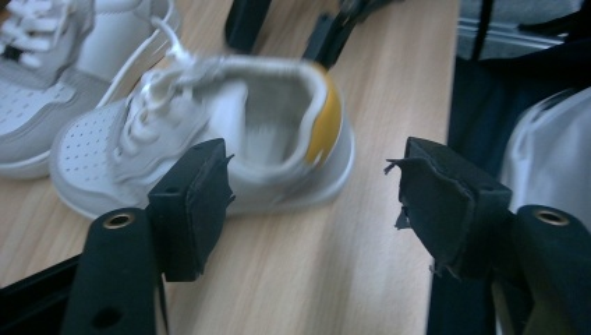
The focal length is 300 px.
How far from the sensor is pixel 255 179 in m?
0.133

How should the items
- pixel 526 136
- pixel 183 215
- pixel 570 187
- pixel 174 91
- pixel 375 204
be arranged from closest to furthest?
pixel 183 215 < pixel 174 91 < pixel 375 204 < pixel 570 187 < pixel 526 136

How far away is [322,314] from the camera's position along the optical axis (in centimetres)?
15.0

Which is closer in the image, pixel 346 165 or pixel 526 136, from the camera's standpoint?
pixel 346 165

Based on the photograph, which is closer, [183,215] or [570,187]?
[183,215]

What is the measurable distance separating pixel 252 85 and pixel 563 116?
0.772 ft

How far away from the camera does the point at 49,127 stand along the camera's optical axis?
17.2 cm

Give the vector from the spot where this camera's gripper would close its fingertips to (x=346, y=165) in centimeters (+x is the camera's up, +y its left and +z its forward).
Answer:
(0.3, -2.1, 7.1)

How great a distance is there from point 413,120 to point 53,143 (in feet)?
0.713

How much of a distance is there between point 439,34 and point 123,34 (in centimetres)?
22.0

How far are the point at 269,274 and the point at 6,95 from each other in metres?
0.178

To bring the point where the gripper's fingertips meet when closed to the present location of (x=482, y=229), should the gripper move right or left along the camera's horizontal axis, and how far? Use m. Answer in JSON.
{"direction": "right", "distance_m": 0.035}

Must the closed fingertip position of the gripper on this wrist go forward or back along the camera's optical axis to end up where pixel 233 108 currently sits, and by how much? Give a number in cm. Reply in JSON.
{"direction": "forward", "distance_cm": 2.8}

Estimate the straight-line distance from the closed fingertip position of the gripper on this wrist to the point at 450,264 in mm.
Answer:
51

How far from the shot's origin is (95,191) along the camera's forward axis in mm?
155

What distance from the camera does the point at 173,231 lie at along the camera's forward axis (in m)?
0.074

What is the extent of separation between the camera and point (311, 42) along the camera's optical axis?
0.506 ft

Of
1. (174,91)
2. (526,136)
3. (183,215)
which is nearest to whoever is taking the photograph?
(183,215)

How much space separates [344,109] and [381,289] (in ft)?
0.365

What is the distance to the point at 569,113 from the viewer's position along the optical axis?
22.2cm

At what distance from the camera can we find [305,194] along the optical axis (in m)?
0.172

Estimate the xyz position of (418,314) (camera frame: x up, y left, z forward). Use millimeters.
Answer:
(-72, -61, 148)

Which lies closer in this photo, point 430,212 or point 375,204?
point 430,212

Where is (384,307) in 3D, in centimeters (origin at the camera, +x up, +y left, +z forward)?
(-7.0, -4.4, 15.0)

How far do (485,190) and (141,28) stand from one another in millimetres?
220

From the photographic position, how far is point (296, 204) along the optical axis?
173 millimetres

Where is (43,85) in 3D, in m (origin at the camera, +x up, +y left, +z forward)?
(0.046, 0.140, 0.167)
